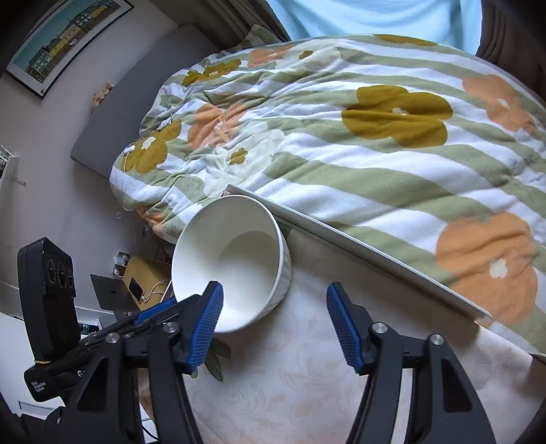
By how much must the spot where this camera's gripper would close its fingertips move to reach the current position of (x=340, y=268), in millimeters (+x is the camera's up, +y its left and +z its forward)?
(7, -52, 31)

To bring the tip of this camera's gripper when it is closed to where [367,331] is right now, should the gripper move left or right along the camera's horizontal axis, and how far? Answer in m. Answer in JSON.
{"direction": "right", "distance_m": 0.037}

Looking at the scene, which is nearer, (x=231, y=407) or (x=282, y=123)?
(x=231, y=407)

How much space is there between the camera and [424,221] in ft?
0.948

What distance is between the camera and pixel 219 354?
0.185m

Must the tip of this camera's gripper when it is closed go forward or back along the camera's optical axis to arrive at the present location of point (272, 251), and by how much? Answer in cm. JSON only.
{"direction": "forward", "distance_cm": 6.1}

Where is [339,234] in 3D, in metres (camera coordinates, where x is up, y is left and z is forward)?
(-0.002, -0.045, 0.139)

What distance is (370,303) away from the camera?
141 millimetres

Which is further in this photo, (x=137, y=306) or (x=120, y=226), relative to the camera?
(x=120, y=226)

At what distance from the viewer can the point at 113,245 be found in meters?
0.990

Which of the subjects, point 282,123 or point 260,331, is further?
point 282,123

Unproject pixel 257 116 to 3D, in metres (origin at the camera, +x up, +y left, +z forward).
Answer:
(0.366, 0.051, 0.592)

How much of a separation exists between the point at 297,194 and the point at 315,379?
0.339 metres

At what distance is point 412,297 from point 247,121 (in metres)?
0.652

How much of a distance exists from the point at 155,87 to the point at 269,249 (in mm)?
1185

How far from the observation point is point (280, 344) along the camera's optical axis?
0.540 feet

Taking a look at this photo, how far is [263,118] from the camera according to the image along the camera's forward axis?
571mm

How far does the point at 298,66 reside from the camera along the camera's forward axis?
0.563m

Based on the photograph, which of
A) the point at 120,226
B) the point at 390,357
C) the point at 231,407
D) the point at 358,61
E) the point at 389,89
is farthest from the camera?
the point at 120,226

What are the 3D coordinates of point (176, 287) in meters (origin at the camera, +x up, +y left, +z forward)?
(-0.050, 0.087, 0.167)

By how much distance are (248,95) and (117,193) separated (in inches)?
26.02

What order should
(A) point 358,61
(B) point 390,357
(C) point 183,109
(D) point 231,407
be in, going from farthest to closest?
(C) point 183,109 → (A) point 358,61 → (D) point 231,407 → (B) point 390,357

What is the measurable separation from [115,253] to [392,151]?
1.416 meters

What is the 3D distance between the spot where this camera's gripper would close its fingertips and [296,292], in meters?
0.050

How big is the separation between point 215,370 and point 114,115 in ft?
3.786

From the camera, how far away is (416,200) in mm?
304

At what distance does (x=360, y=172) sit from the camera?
360 millimetres
